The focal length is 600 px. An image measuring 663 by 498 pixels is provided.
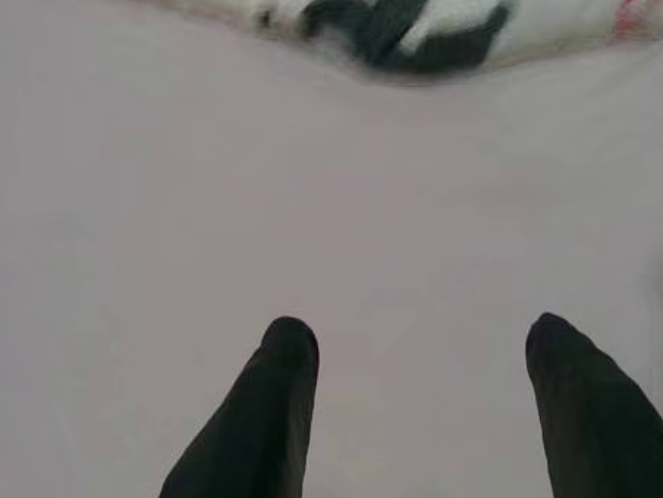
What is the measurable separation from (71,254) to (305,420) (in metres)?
0.403

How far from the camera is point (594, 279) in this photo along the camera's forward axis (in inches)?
14.07

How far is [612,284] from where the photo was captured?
0.354 metres

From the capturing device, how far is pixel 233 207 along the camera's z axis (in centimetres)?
44.2

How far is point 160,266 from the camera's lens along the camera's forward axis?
424mm

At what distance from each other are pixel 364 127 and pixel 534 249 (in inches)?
6.45

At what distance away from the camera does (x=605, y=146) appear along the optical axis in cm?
41.0

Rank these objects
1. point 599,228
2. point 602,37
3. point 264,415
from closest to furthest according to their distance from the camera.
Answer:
1. point 264,415
2. point 599,228
3. point 602,37

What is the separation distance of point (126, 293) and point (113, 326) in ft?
0.083

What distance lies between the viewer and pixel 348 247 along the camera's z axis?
15.85 inches

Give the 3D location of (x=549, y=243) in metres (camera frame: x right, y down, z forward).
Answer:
(0.140, -0.004, 0.376)

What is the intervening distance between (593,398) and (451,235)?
319 mm

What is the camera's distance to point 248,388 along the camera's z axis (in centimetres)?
8.0

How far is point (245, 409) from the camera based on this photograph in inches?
2.97

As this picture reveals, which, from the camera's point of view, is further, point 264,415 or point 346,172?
point 346,172

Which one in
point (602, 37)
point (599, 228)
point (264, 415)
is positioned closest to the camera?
point (264, 415)

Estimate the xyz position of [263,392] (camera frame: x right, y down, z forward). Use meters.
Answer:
(-0.009, 0.019, 0.078)

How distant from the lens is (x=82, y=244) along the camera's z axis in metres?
0.450

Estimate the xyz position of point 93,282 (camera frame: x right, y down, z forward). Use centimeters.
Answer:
(-16.5, 2.4, 42.9)

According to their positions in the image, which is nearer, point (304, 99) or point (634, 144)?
point (634, 144)

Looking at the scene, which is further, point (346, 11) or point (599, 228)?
point (346, 11)

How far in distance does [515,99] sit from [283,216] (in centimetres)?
19.7

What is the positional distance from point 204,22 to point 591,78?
0.357 metres
